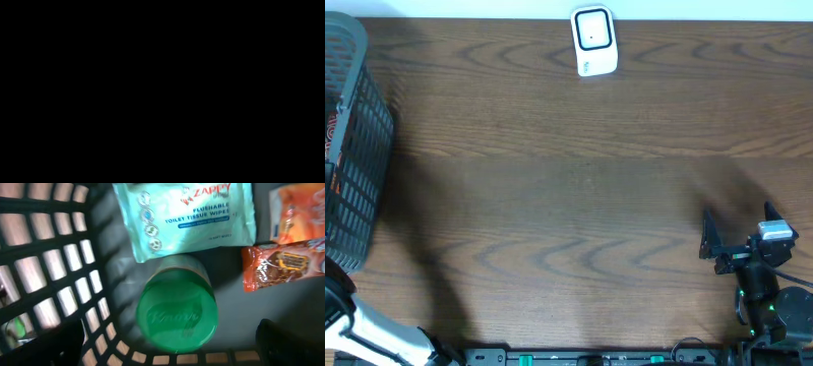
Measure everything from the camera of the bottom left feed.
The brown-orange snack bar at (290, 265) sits 0.162 m from the gripper's fingertips.
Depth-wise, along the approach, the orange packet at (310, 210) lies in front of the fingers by 0.094 m.
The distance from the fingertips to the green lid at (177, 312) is 0.048 m.
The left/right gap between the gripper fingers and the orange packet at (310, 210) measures 0.126 m right.
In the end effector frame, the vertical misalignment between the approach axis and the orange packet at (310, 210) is 0.045 m up.
